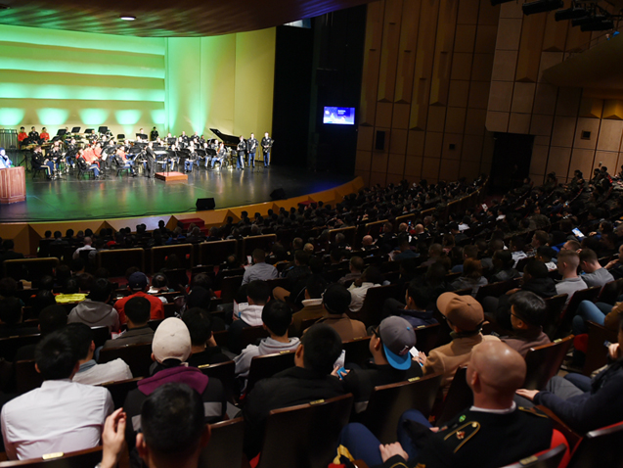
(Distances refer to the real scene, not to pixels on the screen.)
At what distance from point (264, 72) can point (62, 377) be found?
64.6 ft

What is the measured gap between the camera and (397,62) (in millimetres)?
18444

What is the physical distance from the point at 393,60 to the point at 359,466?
18.0m

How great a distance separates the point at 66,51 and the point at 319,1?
13.4m

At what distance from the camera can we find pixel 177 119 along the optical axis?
70.1ft

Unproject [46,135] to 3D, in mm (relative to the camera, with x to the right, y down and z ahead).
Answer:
(-8441, -3131, 16852)

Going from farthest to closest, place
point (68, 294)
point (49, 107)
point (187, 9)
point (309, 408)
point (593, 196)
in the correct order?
point (49, 107) → point (593, 196) → point (187, 9) → point (68, 294) → point (309, 408)

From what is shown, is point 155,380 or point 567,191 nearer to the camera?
point 155,380

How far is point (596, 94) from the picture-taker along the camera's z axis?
1483 cm

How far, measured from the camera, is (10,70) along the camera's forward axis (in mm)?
17122

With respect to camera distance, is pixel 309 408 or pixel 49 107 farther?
pixel 49 107

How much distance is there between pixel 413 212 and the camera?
10.8 metres

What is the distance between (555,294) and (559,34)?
13.3 metres

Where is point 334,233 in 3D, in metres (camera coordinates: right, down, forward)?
(0.39, -0.01, 8.74)

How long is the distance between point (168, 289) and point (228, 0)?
182 inches

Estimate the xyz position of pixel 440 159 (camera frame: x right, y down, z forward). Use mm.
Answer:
(4534, -2627, 18534)

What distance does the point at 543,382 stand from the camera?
120 inches

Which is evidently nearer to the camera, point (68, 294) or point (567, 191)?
point (68, 294)

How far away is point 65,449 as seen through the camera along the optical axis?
2.13m

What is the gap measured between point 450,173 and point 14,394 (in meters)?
17.2

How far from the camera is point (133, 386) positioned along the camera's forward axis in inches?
104

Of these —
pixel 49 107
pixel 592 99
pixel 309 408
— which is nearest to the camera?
pixel 309 408

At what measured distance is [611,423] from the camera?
2213 mm
